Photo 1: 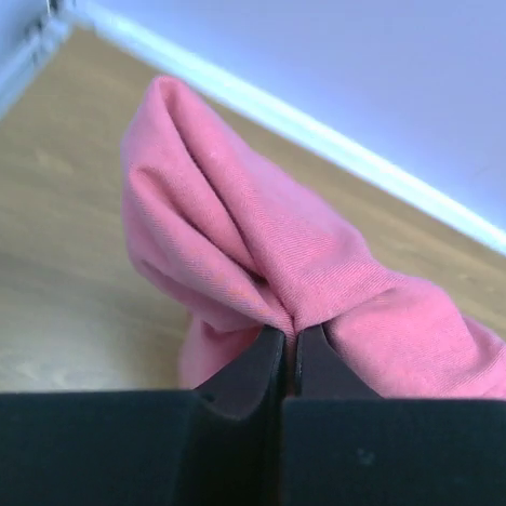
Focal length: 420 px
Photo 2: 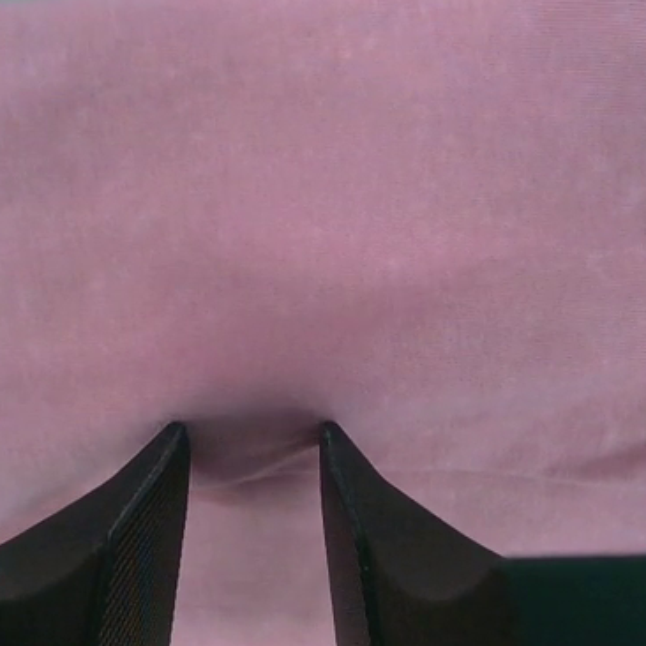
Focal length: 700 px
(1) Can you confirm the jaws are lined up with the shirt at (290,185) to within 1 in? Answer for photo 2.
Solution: No.
